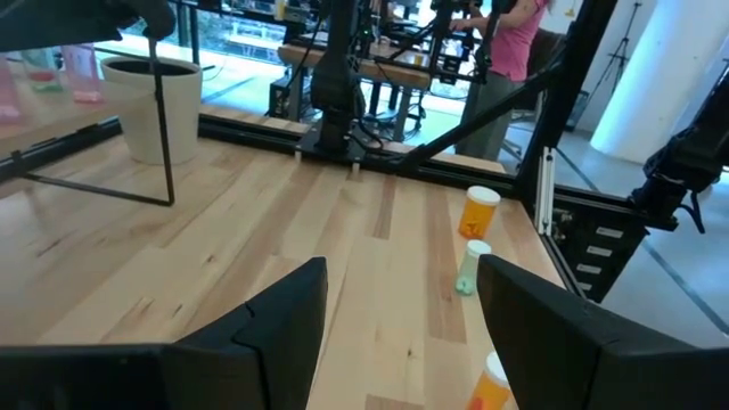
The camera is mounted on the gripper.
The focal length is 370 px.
1. If this image had been mistakenly mirrored left-to-right, on which side of the pink bottle at (x=80, y=55) would the white cap at (x=482, y=195) appear, right or left?
Left.
2. Horizontally in the camera view, the space between the white cap at (x=482, y=195) and the pink bottle at (x=80, y=55) lies on which side of the white cap at (x=482, y=195), right or left?
Left.
3. For which would a laser rangefinder at the camera measure a longer light flight time: the white cap at (x=482, y=195) or the pink bottle at (x=80, y=55)?
The white cap.
4. If depth keying removed only the more distant of the white cap at (x=482, y=195) and the pink bottle at (x=80, y=55), would the pink bottle at (x=80, y=55) stay in the picture?
Yes.
